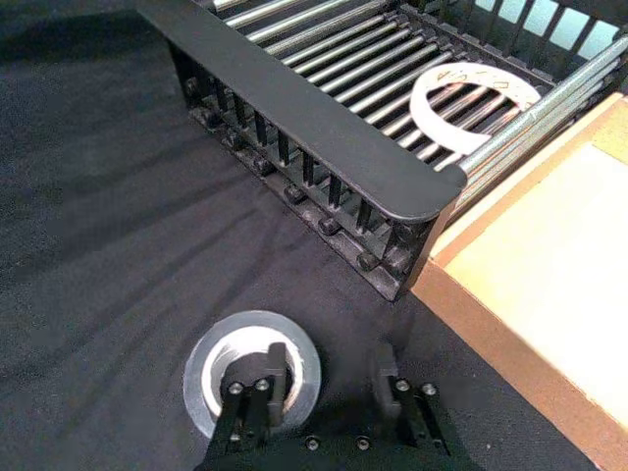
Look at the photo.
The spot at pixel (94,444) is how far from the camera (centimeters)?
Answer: I'd estimate 17.1 centimeters.
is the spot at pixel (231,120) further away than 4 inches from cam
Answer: yes
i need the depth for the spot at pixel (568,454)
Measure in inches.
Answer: Looks like 6.8 inches.
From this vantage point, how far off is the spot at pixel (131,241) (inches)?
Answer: 9.1 inches from the camera.
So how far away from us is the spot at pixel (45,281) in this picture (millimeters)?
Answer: Roughly 216 millimeters.
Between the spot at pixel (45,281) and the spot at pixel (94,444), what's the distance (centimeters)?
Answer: Approximately 9.8 centimeters.
